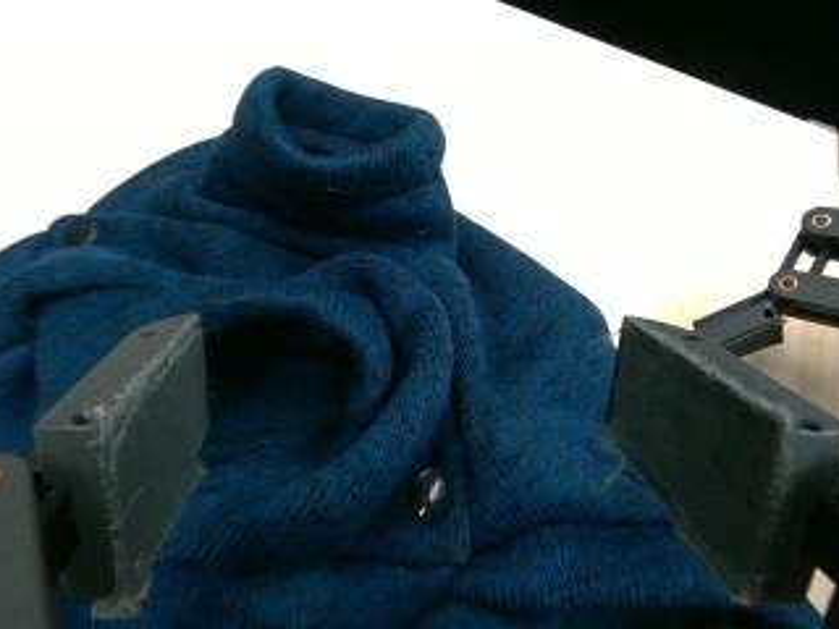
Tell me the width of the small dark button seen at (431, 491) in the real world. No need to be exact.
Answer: 0.01 metres
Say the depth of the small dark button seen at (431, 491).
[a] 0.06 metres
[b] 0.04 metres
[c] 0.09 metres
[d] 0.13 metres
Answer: [d]
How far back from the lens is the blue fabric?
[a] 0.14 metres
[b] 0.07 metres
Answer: [a]
